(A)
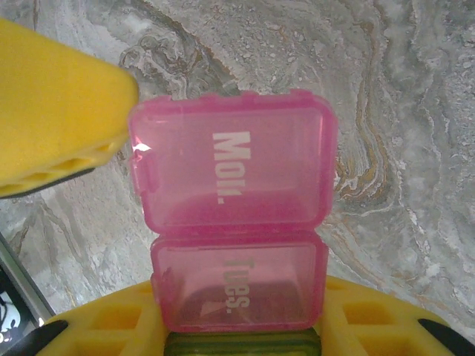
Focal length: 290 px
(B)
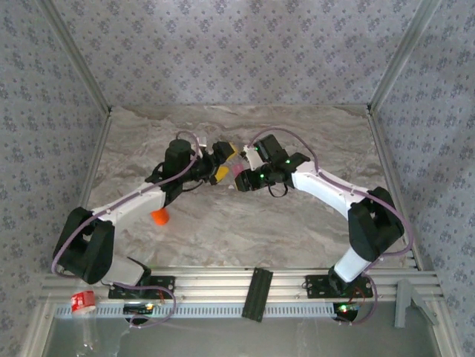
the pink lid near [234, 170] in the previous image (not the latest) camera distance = 6 cm.
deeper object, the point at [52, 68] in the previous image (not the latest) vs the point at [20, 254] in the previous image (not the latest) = The point at [20, 254] in the previous image (not the latest).
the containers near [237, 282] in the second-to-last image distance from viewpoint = 7 cm.
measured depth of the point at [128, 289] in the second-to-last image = 8 cm.
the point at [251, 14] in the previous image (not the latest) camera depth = 24 cm.
